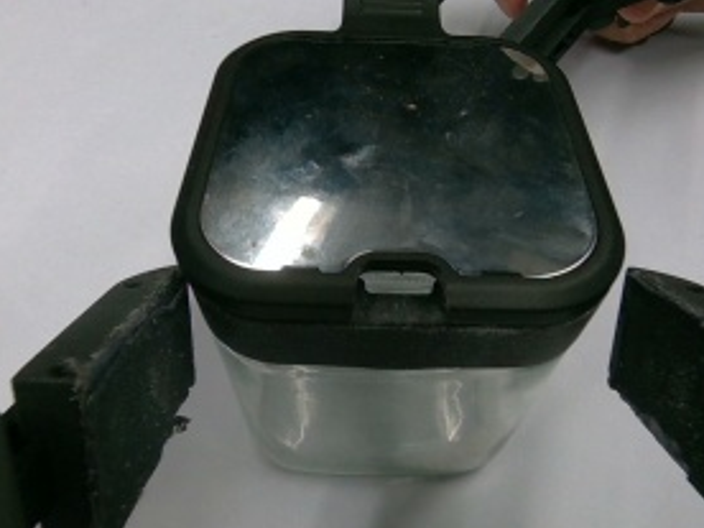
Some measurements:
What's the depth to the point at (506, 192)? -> About 96 millimeters
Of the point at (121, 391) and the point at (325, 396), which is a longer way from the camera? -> The point at (325, 396)
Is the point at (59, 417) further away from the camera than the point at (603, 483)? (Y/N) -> N
